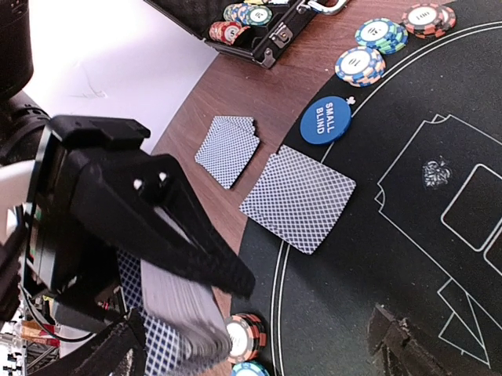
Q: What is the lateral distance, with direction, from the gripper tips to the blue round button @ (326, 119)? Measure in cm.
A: 5.8 centimetres right.
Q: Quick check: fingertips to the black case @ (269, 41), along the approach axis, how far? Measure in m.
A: Around 0.272 metres.
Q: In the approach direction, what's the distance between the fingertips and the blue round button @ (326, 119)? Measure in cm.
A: Around 15.7 centimetres.
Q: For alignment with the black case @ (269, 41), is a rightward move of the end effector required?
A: Yes.
